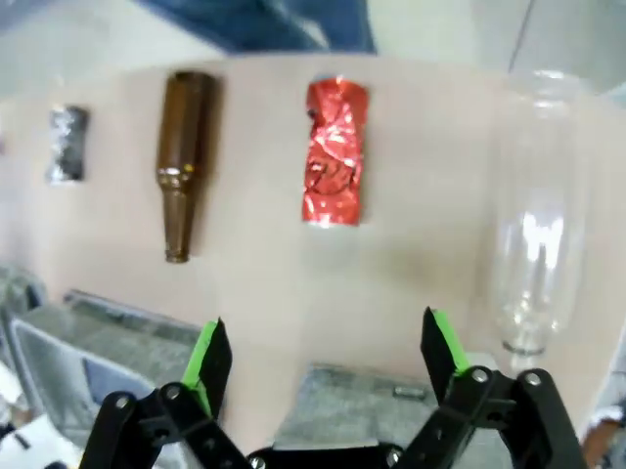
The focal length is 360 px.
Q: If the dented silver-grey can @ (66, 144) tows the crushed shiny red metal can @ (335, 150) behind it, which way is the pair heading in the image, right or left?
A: Left
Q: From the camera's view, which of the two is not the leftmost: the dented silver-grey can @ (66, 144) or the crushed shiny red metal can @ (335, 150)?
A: The crushed shiny red metal can
